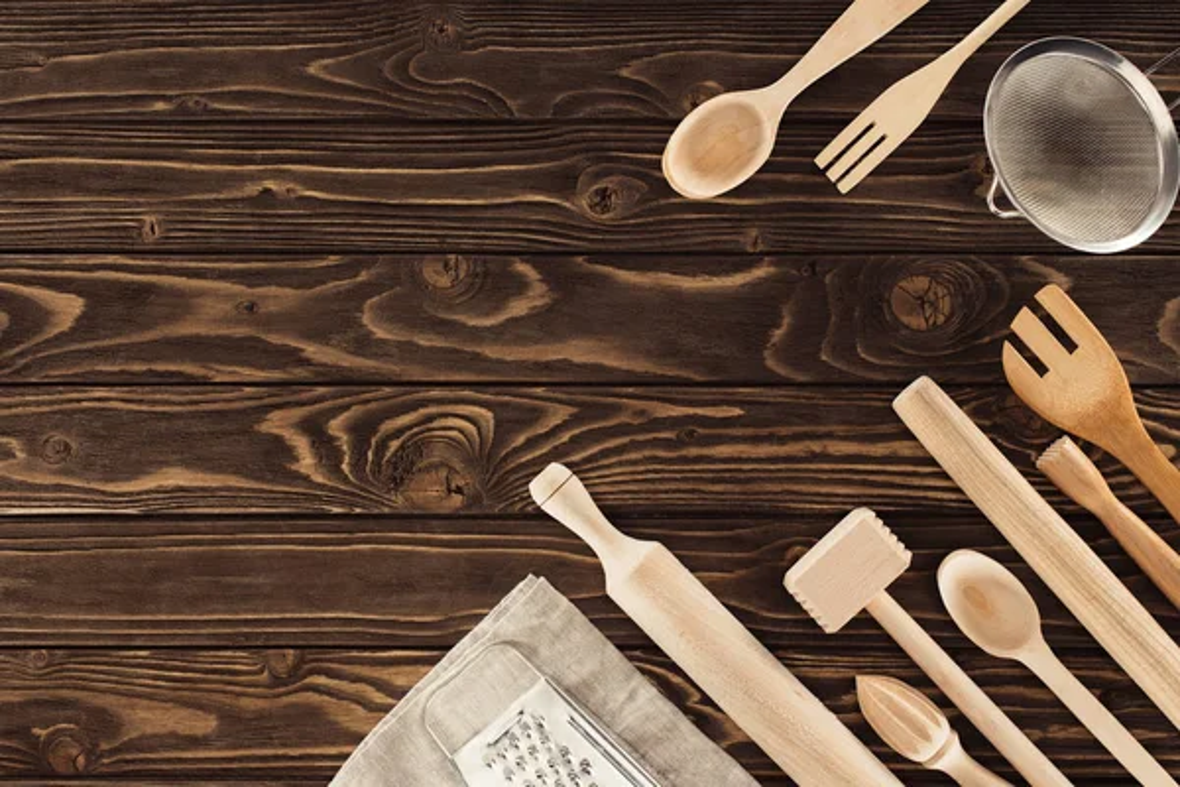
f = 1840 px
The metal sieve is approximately 4.8 in in width.
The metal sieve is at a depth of 39.4 in.
